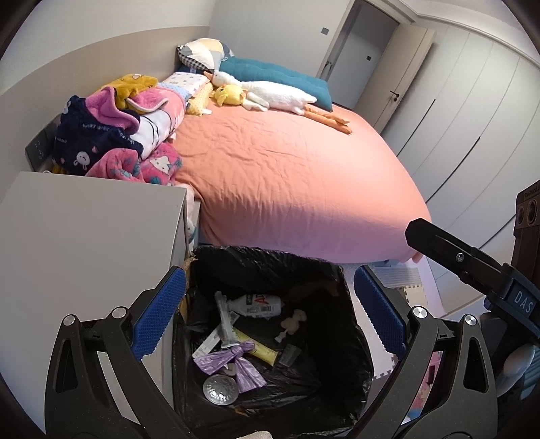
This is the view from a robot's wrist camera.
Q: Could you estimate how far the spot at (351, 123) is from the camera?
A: Roughly 162.1 cm.
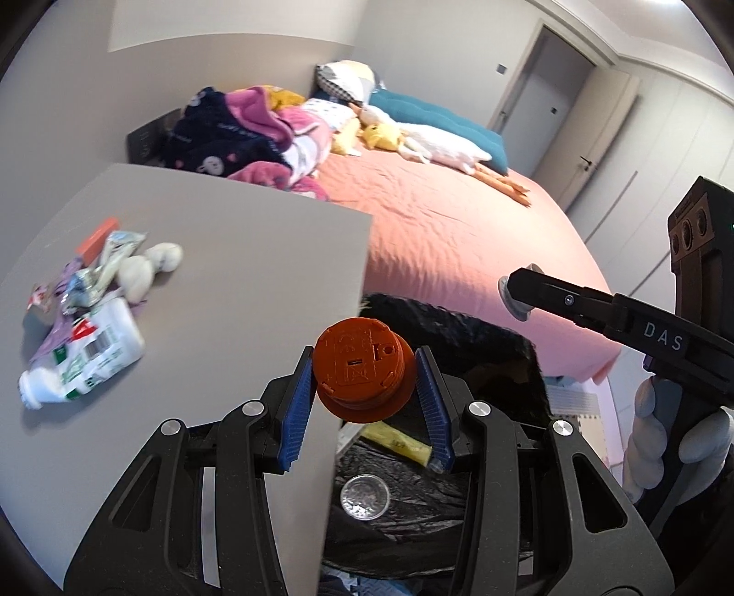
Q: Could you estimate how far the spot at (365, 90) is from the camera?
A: Roughly 144.9 cm.
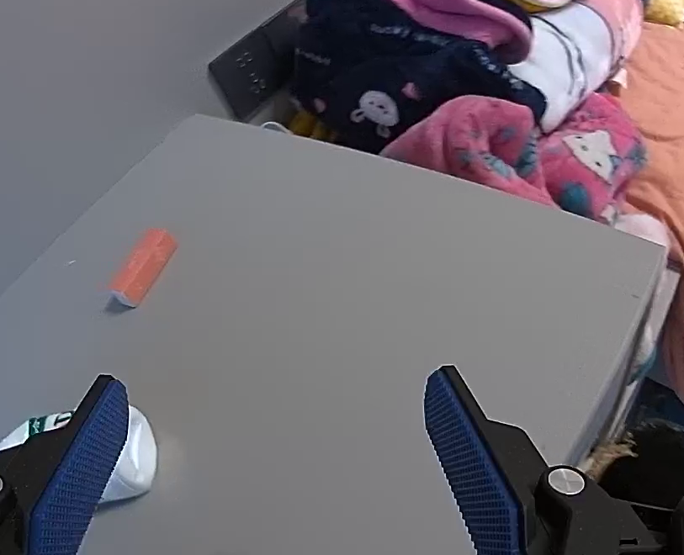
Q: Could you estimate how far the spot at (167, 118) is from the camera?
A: Roughly 53.1 cm.
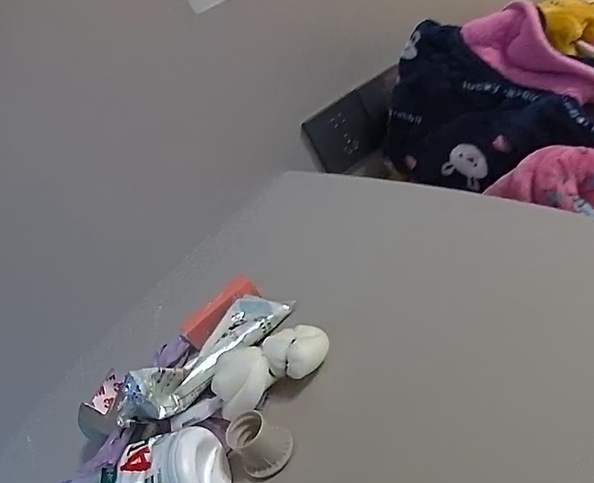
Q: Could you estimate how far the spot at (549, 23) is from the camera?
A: Roughly 54.6 cm.
